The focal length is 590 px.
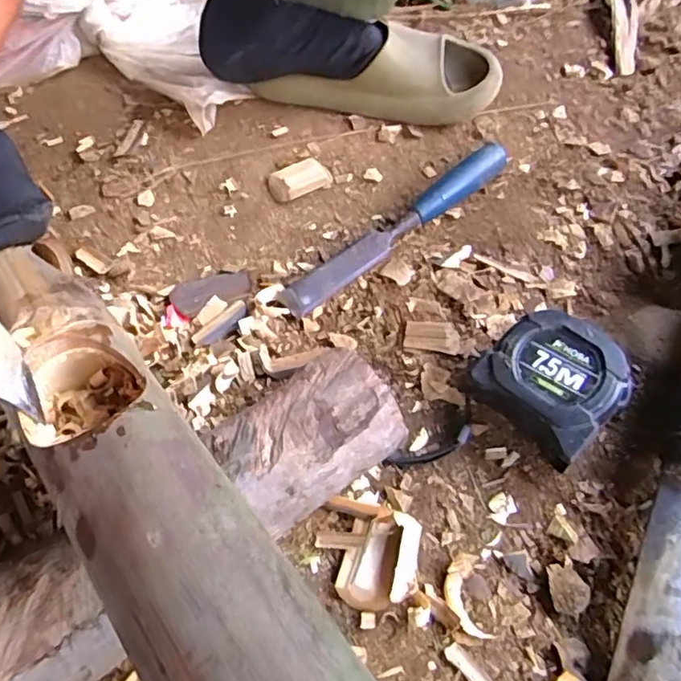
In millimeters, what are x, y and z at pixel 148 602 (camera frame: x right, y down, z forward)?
(-71, 97, 217)

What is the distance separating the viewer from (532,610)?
33.0cm

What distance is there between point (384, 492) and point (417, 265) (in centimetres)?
18.0

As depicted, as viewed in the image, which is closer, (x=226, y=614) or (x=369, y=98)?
(x=226, y=614)

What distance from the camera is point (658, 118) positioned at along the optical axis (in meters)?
0.57

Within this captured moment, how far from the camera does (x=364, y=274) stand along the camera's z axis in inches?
17.93

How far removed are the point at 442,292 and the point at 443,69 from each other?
239 millimetres

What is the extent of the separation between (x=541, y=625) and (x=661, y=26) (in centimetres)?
63.8

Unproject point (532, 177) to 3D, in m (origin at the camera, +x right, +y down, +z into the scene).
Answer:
(0.167, -0.142, 0.518)

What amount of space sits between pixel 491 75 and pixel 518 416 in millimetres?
338

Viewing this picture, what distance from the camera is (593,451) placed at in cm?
37.6

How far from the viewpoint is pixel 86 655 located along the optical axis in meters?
0.28

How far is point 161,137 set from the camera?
54.4cm

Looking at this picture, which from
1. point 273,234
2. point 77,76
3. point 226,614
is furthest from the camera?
point 77,76

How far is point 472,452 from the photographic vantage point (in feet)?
1.25

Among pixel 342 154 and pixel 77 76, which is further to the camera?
pixel 77 76

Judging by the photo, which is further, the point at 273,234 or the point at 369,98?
the point at 369,98

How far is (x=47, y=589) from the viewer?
0.28 meters

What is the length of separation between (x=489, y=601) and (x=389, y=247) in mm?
266

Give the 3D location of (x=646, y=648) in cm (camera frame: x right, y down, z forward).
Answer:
(16.0, 16.1, 30.2)

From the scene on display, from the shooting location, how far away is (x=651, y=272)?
0.47m

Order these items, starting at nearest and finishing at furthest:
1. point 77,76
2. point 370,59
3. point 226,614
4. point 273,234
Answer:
point 226,614 < point 273,234 < point 370,59 < point 77,76
